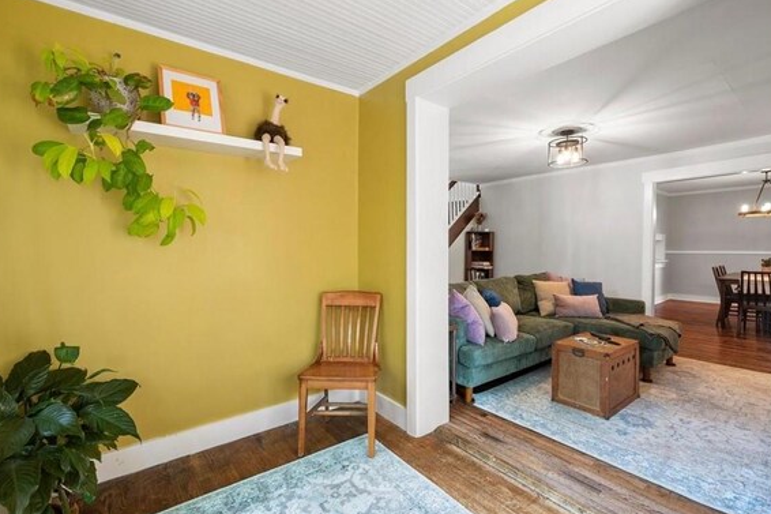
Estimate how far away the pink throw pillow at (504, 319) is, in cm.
322.1
